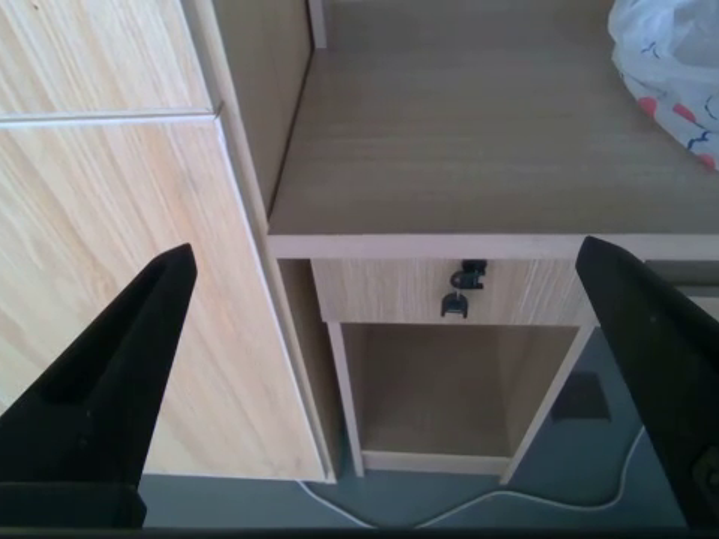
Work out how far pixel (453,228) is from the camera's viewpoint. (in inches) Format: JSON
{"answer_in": 15.8}
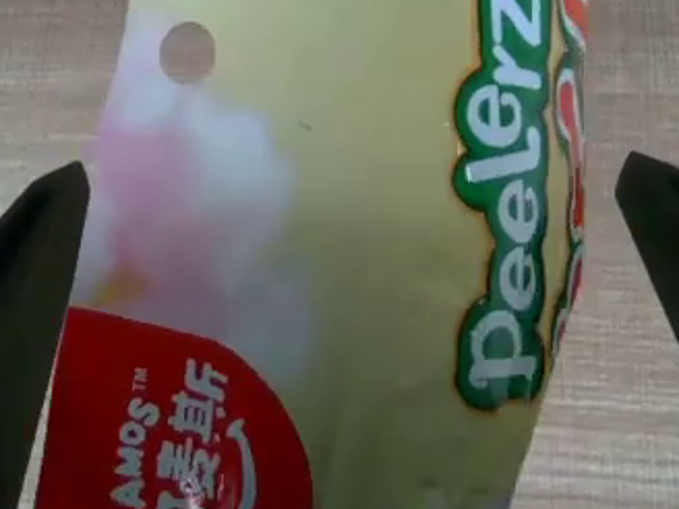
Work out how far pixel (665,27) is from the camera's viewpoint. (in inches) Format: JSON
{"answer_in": 10.1}
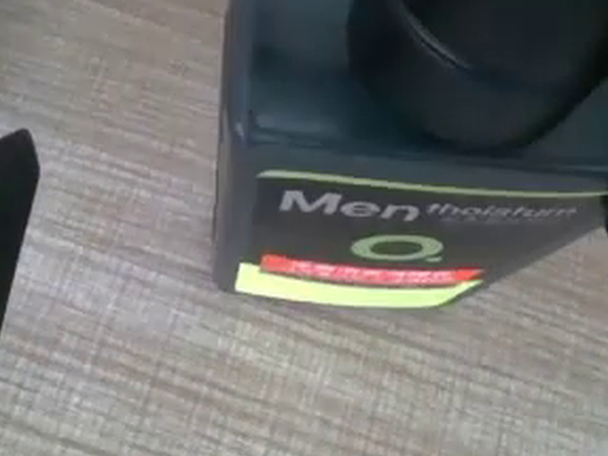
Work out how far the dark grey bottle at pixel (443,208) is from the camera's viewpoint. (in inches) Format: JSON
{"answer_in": 3.8}
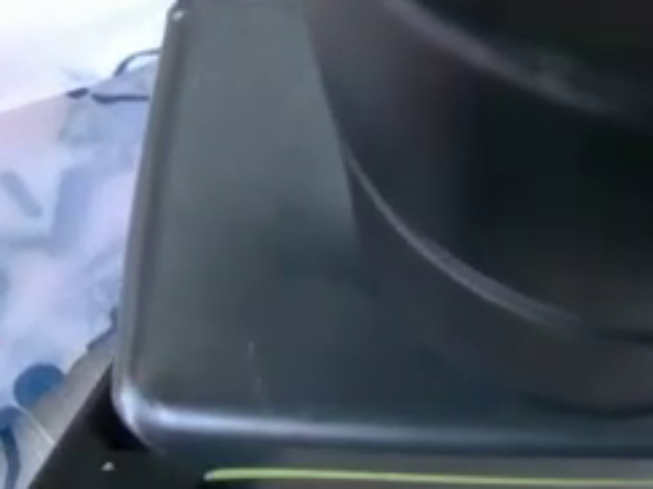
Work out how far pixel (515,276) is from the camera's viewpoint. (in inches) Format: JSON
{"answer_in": 2.0}
